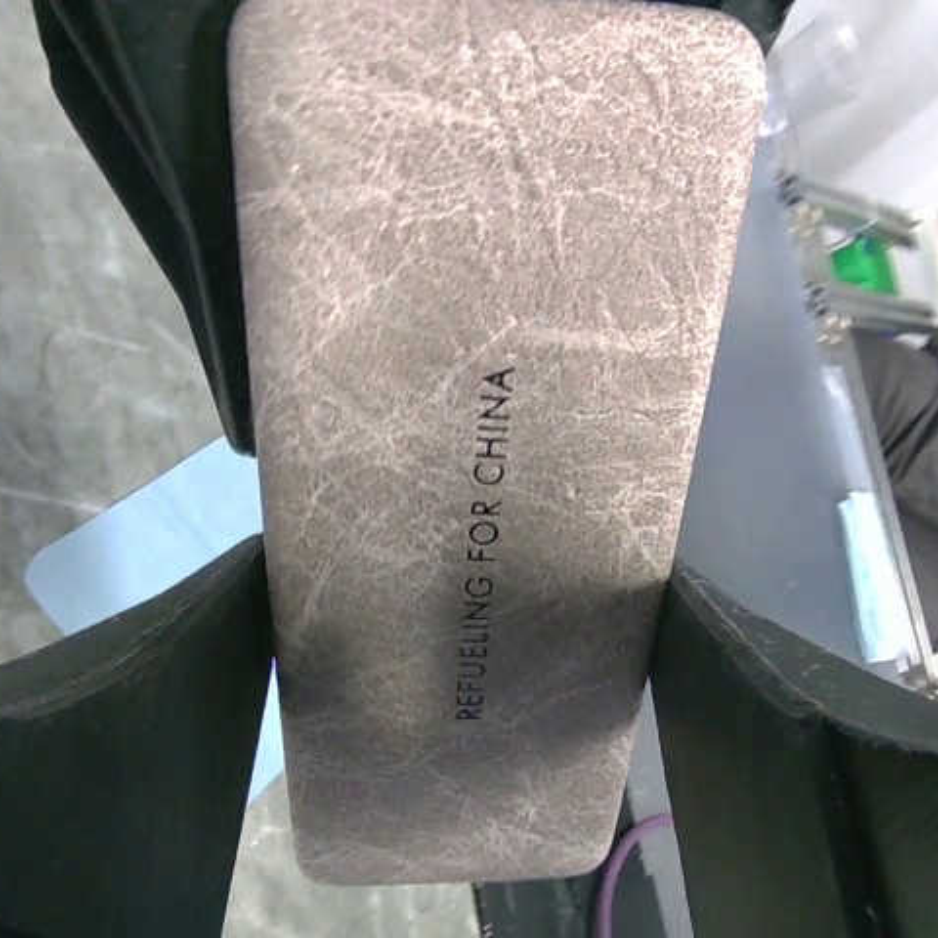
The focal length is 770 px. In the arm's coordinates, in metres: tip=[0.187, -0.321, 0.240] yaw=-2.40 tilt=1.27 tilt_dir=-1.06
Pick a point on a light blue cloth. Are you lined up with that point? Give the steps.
Light blue cloth: at (196, 512)
Going straight down, the gripper lands at: (469, 564)
Gap right in the picture ≈ 0.003 m
Gap up in the picture ≈ 0.058 m
Picture right, in the arm's axes = (cos(yaw), sin(yaw)) = (cos(-2.40), sin(-2.40)) = (-0.737, -0.675)
Picture up, in the arm's axes = (-sin(yaw), cos(yaw)) = (0.675, -0.737)
Move = gap right * picture right + gap up * picture up = 0.003 * (-0.737, -0.675) + 0.058 * (0.675, -0.737) = (0.037, -0.045) m
Target = tip + move = (0.187, -0.321) + (0.037, -0.045) = (0.224, -0.366) m
Distance to move = sqrt(0.037^2 + (-0.045)^2) = 0.058 m
Lined up (within 0.02 m)? 0.058 >= 0.02, so no
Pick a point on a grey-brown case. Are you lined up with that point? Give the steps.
Grey-brown case: at (491, 190)
Going straight down, the gripper lands at: (469, 564)
Gap right in the picture ≈ -0.038 m (as if seen from straight overhead; perspective puts the point's pixel right of the landing spot)
Gap up in the picture ≈ 0.032 m
Picture right, in the arm's axes = (cos(yaw), sin(yaw)) = (cos(-2.40), sin(-2.40)) = (-0.737, -0.675)
Picture up, in the arm's axes = (-sin(yaw), cos(yaw)) = (0.675, -0.737)
Move = gap right * picture right + gap up * picture up = -0.038 * (-0.737, -0.675) + 0.032 * (0.675, -0.737) = (0.050, 0.002) m
Target = tip + move = (0.187, -0.321) + (0.050, 0.002) = (0.237, -0.319) m
Distance to move = sqrt(0.050^2 + 0.002^2) = 0.050 m
Lined up (within 0.02 m)? 0.050 >= 0.02, so no
